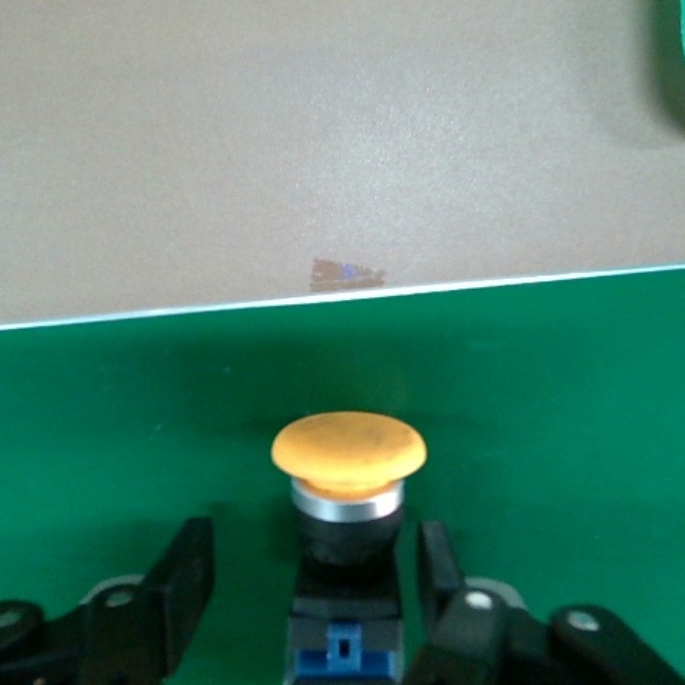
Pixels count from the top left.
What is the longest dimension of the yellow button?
3.9 cm.

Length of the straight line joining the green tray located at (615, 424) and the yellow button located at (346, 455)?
8.0 cm.

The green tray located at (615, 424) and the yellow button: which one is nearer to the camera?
The yellow button.

